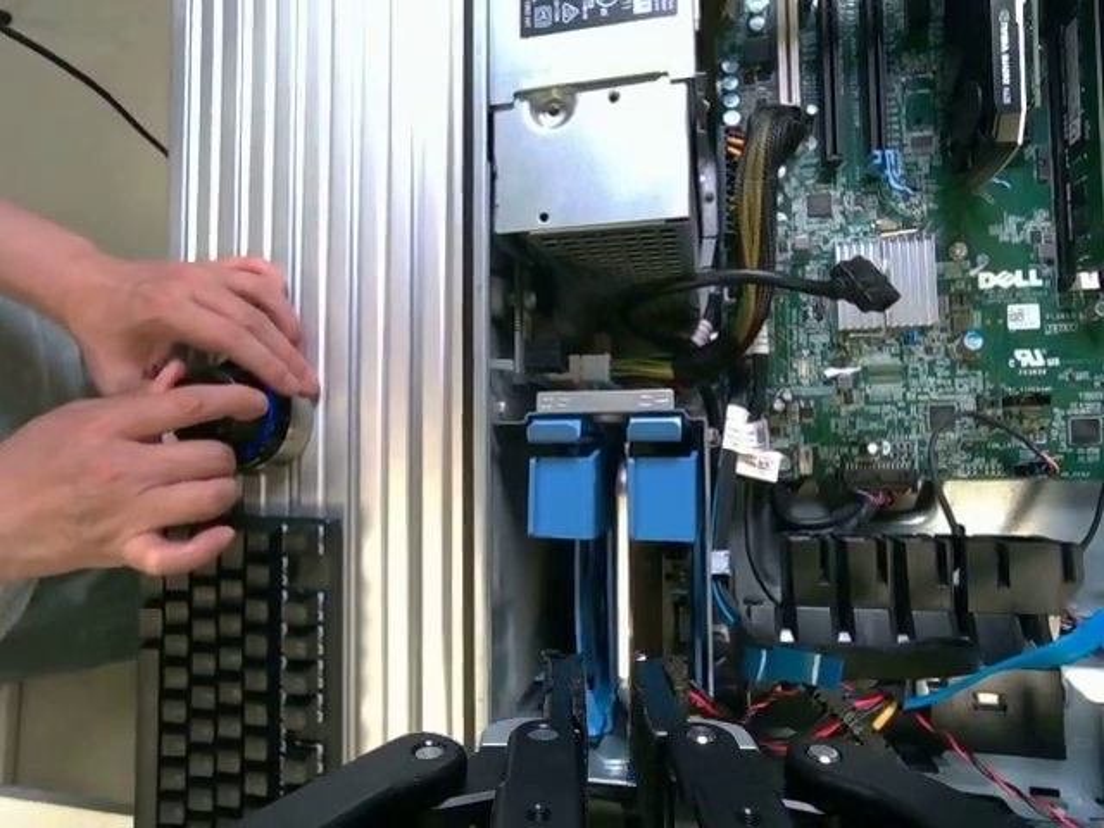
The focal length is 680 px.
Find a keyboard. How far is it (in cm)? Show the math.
Location: (238, 680)
Edges: (140, 672), (338, 672)
Apparent span = 338 − 140 = 198 px
True span ≈ 12.1 cm
Distance from the camera = focal length × true span ÷ apparent span = 680 × 12.1 ÷ 198 = 41.6 cm
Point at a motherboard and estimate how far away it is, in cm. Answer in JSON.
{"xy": [991, 335], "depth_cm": 31.7}
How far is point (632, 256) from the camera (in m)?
0.242
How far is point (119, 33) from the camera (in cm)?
162.7
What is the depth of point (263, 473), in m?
0.426
